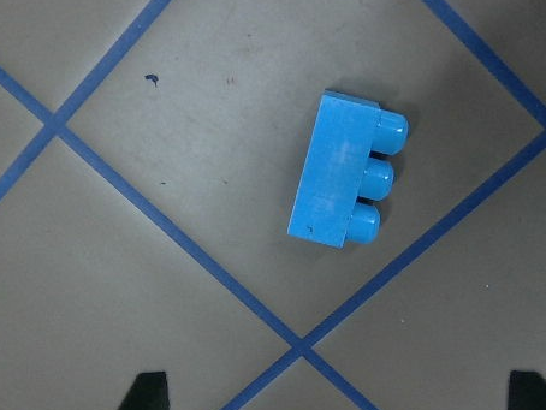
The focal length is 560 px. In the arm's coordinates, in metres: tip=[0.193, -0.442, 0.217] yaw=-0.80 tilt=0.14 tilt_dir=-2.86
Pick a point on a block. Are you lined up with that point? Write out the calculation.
Block: at (345, 176)
Going straight down, the gripper lands at: (340, 196)
Error right in the picture ≈ 0.004 m
Error up in the picture ≈ 0.013 m
Picture right, in the arm's axes = (cos(yaw), sin(yaw)) = (cos(-0.80), sin(-0.80)) = (0.697, -0.717)
Picture up, in the arm's axes = (-sin(yaw), cos(yaw)) = (0.717, 0.697)
Move = error right × picture right + error up × picture up = 0.004 × (0.697, -0.717) + 0.013 × (0.717, 0.697) = (0.012, 0.006) m
Target = tip + move = (0.193, -0.442) + (0.012, 0.006) = (0.205, -0.436) m
Distance to move = √(0.012² + 0.006²) = 0.013 m
Lined up (within 0.02 m)? 0.013 < 0.02, so yes
